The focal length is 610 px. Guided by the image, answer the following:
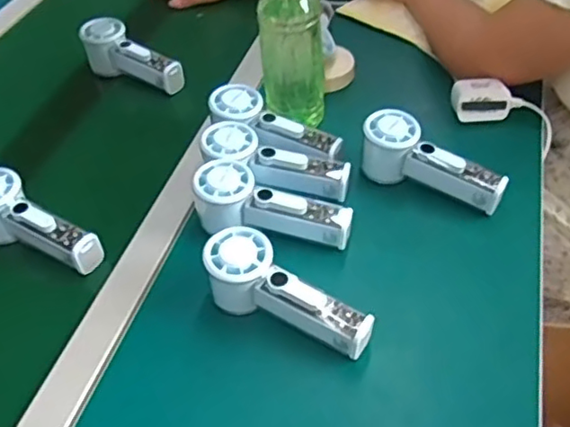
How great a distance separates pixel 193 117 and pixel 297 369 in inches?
16.27

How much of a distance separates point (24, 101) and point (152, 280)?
3.596ft

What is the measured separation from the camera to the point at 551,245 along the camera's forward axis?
80.0 centimetres

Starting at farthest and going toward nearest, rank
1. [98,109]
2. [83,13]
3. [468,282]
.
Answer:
[83,13], [98,109], [468,282]

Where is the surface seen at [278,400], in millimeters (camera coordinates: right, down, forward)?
(-5, 150, 490)

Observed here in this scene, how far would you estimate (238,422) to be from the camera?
0.482 metres

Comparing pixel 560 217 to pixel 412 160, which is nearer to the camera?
pixel 412 160

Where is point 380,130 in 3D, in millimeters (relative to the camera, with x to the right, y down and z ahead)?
(96, -82, 606)

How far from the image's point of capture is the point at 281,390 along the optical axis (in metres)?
0.495

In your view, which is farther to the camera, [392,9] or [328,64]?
[392,9]

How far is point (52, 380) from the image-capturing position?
0.503 metres

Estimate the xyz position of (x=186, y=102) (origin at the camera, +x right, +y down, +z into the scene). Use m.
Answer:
(-0.127, -0.144, 0.803)

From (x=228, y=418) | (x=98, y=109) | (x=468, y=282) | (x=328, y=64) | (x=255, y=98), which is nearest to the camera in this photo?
(x=228, y=418)

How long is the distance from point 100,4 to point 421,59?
1.034 metres

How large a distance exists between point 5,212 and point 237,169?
0.227 metres

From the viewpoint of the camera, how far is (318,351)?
1.672 ft

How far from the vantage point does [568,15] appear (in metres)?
0.594

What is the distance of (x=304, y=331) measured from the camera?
0.514 meters

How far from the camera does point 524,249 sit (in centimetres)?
56.9

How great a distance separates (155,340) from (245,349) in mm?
80

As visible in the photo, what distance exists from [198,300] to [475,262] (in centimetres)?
26.7

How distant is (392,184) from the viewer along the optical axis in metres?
0.645

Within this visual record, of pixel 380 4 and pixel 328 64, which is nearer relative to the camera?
pixel 328 64
